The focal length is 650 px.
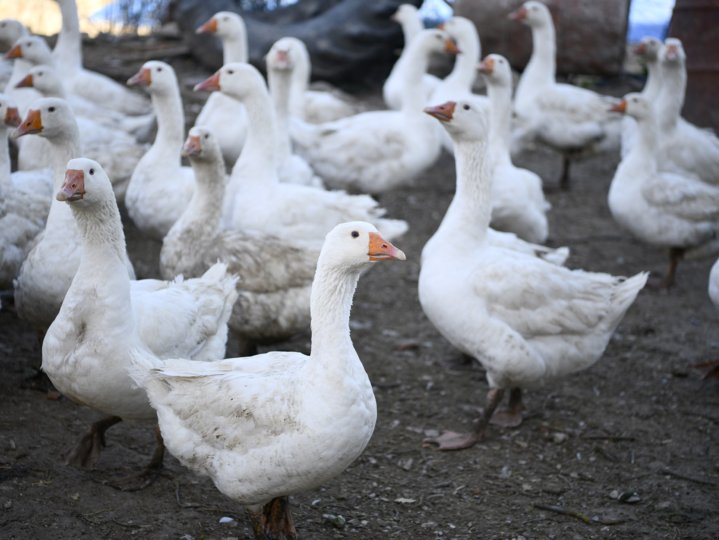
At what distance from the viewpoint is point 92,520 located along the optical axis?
10.8ft

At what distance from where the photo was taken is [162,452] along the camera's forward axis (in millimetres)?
3711

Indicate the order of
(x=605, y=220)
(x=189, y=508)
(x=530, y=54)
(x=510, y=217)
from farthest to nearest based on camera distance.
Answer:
1. (x=530, y=54)
2. (x=605, y=220)
3. (x=510, y=217)
4. (x=189, y=508)

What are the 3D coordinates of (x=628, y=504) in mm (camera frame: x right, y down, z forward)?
(1631, 1419, 3951)

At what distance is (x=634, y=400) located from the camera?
5.14 m

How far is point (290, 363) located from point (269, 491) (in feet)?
1.99

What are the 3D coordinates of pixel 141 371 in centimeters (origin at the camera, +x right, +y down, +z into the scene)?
(-107, 50, 317)

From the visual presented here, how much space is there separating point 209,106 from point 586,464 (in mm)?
5488

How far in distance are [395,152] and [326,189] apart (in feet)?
5.56

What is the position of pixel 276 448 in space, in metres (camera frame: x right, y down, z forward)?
(-0.37, 0.79, 2.87)

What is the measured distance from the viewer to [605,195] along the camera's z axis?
9.75 m

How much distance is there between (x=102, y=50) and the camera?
1225 cm

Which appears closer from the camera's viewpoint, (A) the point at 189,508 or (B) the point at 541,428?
(A) the point at 189,508

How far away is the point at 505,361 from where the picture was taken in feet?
14.0

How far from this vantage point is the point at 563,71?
12.2 m

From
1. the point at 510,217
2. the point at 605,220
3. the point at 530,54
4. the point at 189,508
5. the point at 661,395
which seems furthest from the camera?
the point at 530,54

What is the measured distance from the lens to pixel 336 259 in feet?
9.54

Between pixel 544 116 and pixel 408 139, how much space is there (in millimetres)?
2599

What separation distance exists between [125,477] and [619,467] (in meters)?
3.12

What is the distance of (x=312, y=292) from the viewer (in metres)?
2.99

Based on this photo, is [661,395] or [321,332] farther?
[661,395]

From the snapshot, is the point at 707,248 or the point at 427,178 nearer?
the point at 707,248

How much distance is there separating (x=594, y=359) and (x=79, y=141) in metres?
3.90
